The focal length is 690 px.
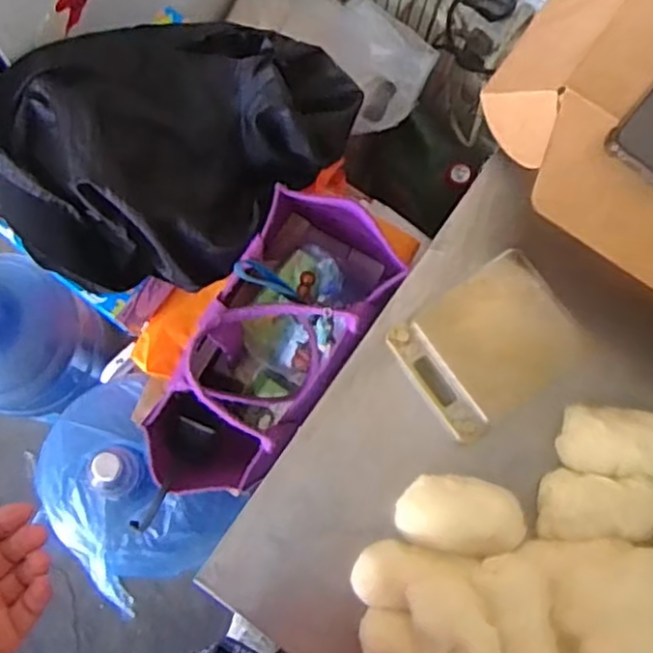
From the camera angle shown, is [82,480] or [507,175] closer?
[507,175]

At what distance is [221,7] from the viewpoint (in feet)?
3.640

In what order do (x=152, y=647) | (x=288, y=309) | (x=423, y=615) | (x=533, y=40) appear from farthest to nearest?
1. (x=152, y=647)
2. (x=288, y=309)
3. (x=533, y=40)
4. (x=423, y=615)

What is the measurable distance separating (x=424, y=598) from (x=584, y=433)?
0.566ft

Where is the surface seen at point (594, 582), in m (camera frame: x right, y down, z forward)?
(0.182, 0.176, 0.487)

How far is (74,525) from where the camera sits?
898 millimetres

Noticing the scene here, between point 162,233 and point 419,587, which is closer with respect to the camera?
point 419,587

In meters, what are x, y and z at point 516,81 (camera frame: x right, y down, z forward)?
(0.149, -0.194, 0.567)

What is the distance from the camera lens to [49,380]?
1.012m

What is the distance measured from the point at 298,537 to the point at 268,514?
1.16 inches

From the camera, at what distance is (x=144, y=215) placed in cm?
69.5

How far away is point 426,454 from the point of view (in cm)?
53.8

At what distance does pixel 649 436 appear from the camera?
0.519m

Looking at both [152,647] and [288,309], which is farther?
[152,647]

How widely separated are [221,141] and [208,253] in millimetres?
120

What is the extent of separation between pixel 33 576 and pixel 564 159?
451 mm

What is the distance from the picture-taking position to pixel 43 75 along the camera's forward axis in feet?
2.308

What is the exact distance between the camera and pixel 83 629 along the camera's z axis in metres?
1.191

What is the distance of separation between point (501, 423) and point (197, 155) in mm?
408

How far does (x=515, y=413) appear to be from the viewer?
540 millimetres

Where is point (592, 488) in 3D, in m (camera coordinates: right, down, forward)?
(0.189, 0.116, 0.511)

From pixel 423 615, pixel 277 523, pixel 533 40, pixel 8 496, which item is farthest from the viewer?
pixel 8 496

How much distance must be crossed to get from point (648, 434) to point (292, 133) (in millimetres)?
457
